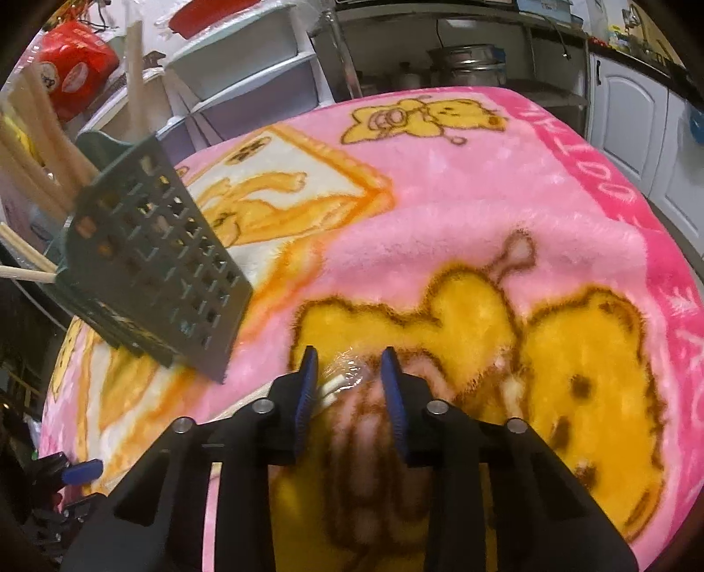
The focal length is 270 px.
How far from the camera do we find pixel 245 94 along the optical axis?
1.642 ft

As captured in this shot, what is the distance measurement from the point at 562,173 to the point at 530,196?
2.44 inches

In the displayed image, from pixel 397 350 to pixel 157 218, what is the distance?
0.131 m

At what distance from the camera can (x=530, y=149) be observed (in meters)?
0.195

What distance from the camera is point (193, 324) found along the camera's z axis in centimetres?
12.4

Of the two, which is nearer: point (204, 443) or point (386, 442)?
point (204, 443)

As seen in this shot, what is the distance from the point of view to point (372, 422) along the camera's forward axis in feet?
0.353

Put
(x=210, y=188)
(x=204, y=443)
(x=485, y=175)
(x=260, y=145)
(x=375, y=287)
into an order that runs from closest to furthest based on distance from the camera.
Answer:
(x=204, y=443), (x=375, y=287), (x=485, y=175), (x=210, y=188), (x=260, y=145)

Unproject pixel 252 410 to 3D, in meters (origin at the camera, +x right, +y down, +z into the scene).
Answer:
(-0.031, 0.038, 0.076)

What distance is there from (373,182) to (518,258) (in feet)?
0.443

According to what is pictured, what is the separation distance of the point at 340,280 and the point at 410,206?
75 mm

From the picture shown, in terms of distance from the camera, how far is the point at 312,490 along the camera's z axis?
94 millimetres

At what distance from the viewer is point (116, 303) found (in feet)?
0.266

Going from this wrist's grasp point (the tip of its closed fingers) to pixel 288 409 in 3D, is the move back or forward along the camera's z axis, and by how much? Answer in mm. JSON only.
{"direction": "back", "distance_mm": 49}

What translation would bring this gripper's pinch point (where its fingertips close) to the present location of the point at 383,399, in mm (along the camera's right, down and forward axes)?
(14, 13, -17)

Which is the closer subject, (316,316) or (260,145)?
(316,316)

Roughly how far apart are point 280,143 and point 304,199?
0.679ft

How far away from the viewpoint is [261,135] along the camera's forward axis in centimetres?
43.6

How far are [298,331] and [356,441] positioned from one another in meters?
0.068

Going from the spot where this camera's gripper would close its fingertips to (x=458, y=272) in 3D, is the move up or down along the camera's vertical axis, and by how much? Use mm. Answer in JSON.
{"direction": "up", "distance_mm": 46}

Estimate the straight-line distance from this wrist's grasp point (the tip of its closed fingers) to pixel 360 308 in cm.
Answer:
3.1

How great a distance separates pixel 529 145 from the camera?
0.653ft

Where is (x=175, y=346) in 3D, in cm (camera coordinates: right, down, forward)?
(-8.6, 2.9, 11.2)

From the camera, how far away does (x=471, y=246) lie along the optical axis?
5.58 inches

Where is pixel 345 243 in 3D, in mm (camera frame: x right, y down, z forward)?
(-3, -27, 163)

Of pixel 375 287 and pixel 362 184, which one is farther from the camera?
pixel 362 184

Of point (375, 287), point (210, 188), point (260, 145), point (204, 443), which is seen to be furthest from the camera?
point (260, 145)
